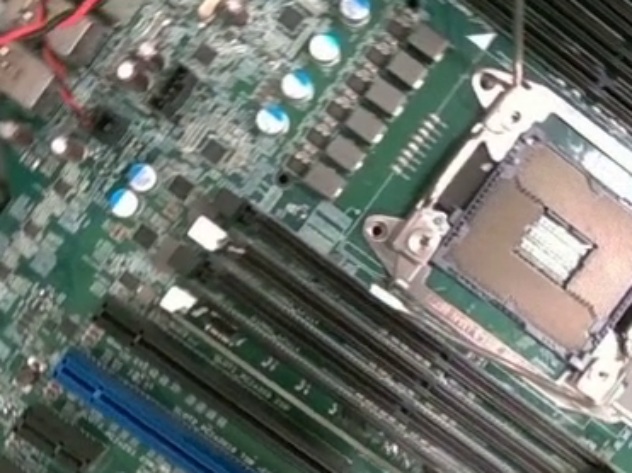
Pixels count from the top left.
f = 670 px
(1) Would the processor socket be too wide to fit between fingers spread 1 in apart?
Solution: yes
(2) In this photo, with respect to the motherboard @ x=309, y=262, does the processor socket appear left or right?
Solution: right
